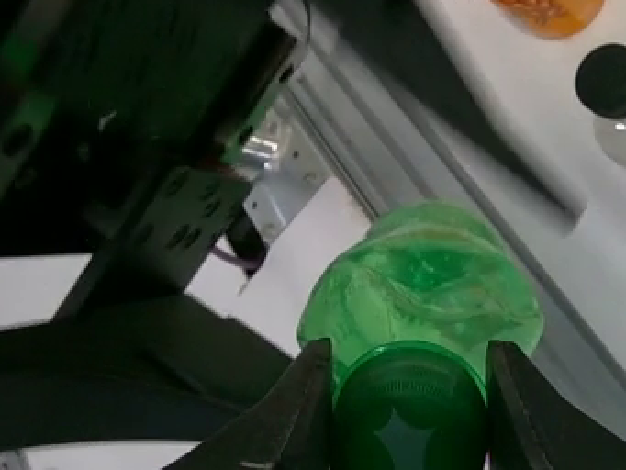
more distant of the point at 33,395 / the point at 219,223 = The point at 219,223.
depth at the point at 223,393 = 17.0 centimetres.
the point at 248,10 distance to camera = 15.5 centimetres.
the point at 313,450 camera depth = 11.1 centimetres.
estimated depth of the point at 305,377 = 12.2 centimetres.
the point at 68,57 distance to camera = 13.0 centimetres.
